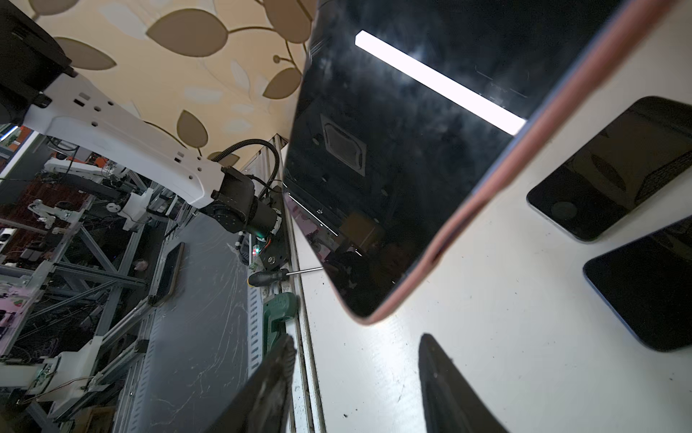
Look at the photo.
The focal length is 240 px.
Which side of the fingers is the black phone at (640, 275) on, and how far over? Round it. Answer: 23cm to the right
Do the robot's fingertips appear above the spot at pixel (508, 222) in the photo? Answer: no
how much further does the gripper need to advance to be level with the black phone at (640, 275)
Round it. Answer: 9cm
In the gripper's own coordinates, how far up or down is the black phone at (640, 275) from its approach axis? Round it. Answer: 4cm down
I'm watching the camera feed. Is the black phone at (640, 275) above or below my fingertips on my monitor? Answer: above
